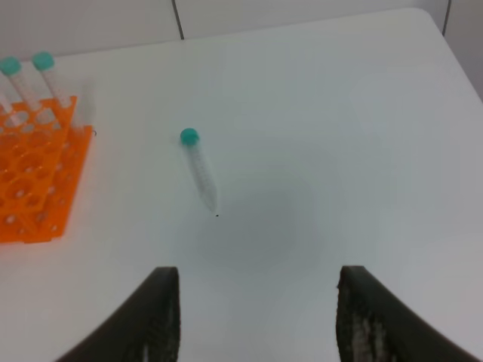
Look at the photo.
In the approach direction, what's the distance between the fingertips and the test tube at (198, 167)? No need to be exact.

38 centimeters

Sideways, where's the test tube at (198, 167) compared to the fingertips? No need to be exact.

5 centimeters left

